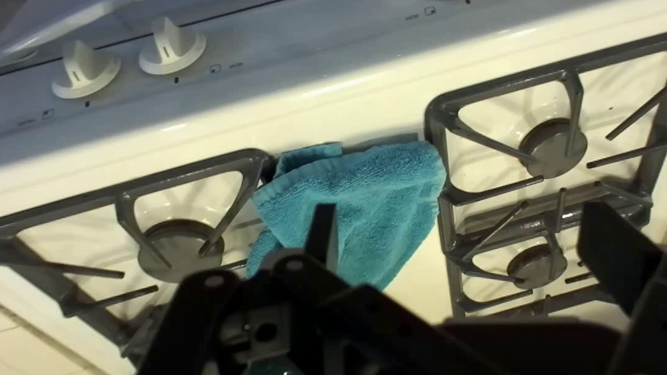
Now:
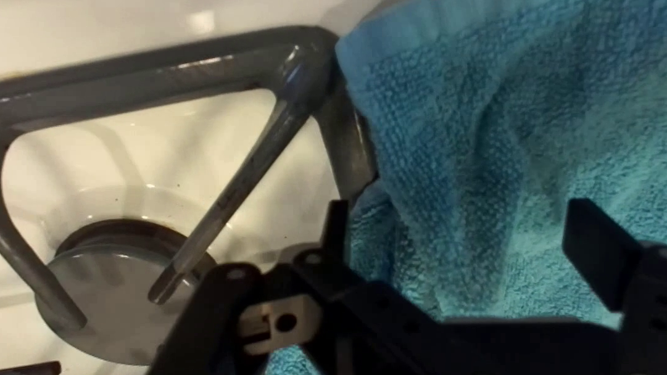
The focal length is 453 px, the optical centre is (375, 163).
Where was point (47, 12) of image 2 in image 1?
[152, 159]
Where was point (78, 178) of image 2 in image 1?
[149, 205]
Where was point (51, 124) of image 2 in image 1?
[152, 194]
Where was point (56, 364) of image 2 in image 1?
[156, 286]
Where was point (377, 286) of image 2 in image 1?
on the gripper
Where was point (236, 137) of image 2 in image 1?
[223, 180]
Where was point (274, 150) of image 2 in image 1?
[246, 197]
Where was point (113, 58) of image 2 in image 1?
[176, 169]
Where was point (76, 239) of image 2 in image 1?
[151, 231]
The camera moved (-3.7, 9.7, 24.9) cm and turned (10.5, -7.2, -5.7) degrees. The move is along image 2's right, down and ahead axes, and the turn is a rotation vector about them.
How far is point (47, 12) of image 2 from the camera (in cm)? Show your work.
In image 1: (152, 159)
Lens distortion: small
Corrected for the turn = (152, 159) rotated by (-10.5, 7.2, 5.7) degrees = (214, 222)
Parallax in y = 222 − 12 = 210 px
Pixels from centre = 222 − 163 = 59 px
Depth = (focal length × move down − pixels from centre × move ahead) ÷ parallax = (453 × 9.7 − 59 × 24.9) ÷ 210 = (4394.1 − 1469.1) ÷ 210 = 2925 ÷ 210 = 13.9 cm
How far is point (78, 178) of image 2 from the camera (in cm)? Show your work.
In image 1: (149, 205)
Lens distortion: small
Corrected for the turn = (149, 205) rotated by (-10.5, 7.2, 5.7) degrees = (204, 267)
Parallax in x = 204 − 78 = 126 px
Pixels from centre = 204 − 375 = -171 px
Depth = (focal length × move right − pixels from centre × move ahead) ÷ parallax = (453 × (-3.7) − (-171) × 24.9) ÷ 126 = (-1676.1 − (-4257.9)) ÷ 126 = 2581.8 ÷ 126 = 20.5 cm
